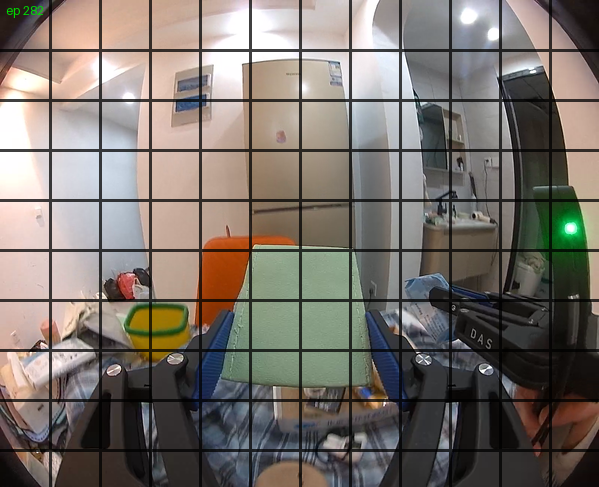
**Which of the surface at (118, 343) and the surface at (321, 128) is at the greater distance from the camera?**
the surface at (321, 128)

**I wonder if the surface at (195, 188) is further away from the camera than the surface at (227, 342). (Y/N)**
Y

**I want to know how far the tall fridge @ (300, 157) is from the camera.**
around 103.8 centimetres

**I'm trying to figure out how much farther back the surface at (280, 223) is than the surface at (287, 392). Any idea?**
around 78.0 centimetres

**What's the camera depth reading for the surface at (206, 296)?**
around 73.7 centimetres

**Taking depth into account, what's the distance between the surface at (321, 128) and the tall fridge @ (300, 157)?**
around 19.0 centimetres

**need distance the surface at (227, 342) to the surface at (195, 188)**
around 163.9 centimetres

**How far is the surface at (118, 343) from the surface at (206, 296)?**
around 41.5 centimetres

